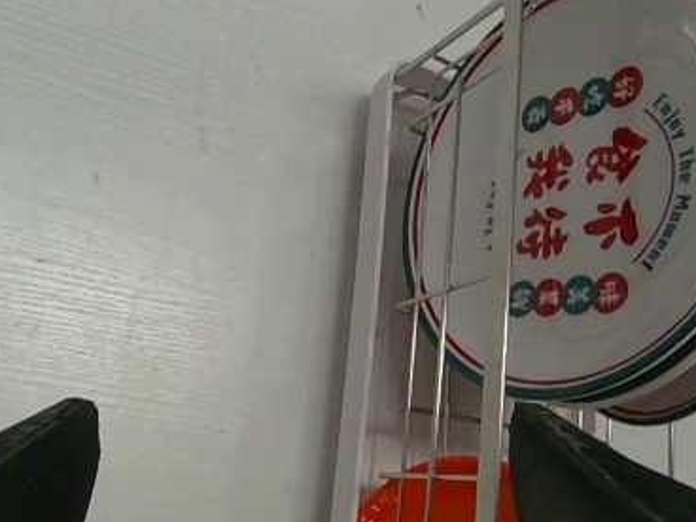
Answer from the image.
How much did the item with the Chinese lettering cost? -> The photo can't tell me what it cost.
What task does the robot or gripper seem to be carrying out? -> Handling plates in a dish rack
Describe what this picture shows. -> Decorated white plates with Chinese lettering stand in a wire rack on a pale surface, with a shiny red-orange object below them and dark gripper fingers at the lower edge.
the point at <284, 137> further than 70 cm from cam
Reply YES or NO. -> NO
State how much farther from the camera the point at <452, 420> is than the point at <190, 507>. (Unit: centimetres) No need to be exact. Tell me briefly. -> Roughly 8 cm.
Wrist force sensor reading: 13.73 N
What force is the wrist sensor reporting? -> The wrist sensor is reporting 13.73 N.
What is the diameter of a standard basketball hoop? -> 18 inches (about 46 cm)
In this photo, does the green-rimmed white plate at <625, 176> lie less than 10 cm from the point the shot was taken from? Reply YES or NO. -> NO
